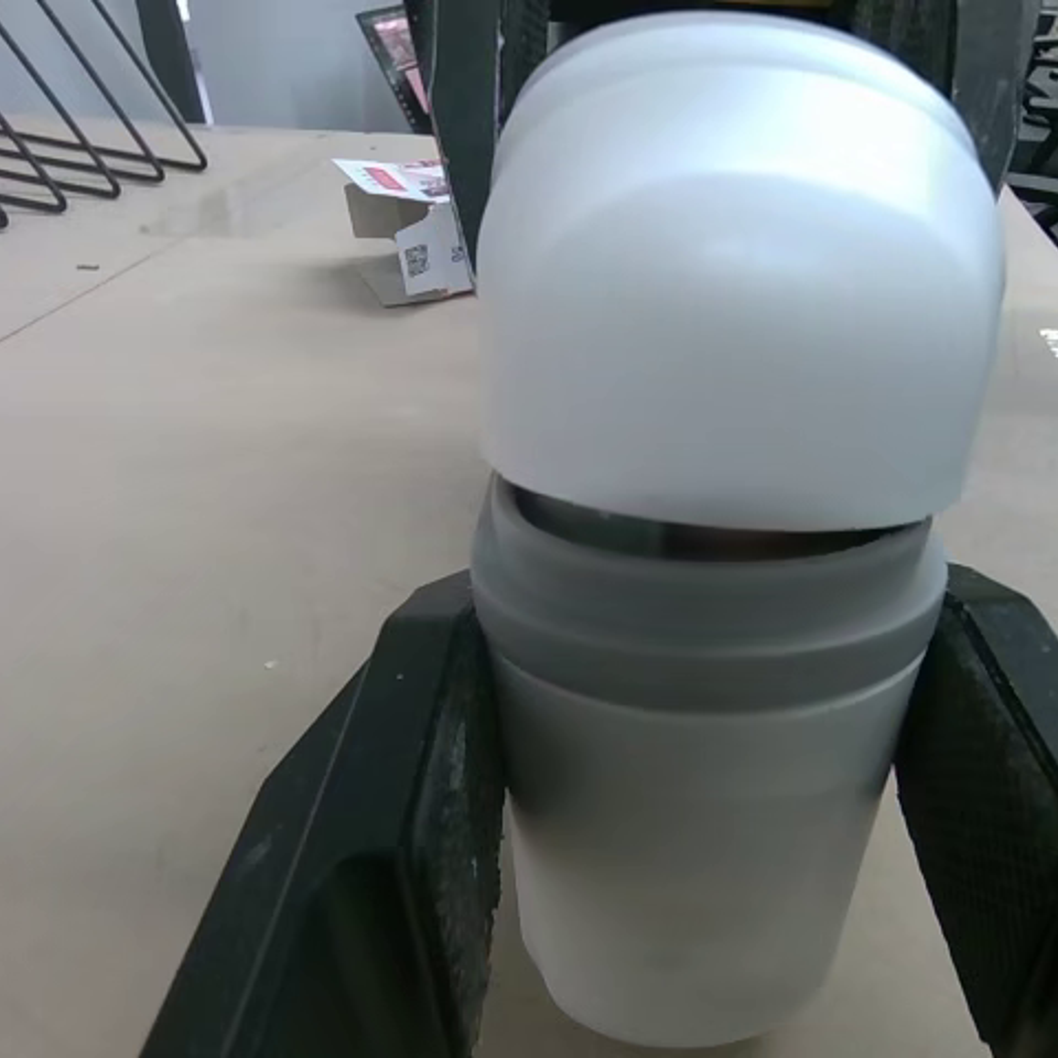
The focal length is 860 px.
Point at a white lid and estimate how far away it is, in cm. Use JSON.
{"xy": [739, 247], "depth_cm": 5.7}
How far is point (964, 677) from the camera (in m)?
0.07
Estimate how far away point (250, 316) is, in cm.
30.4
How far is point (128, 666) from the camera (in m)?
0.16
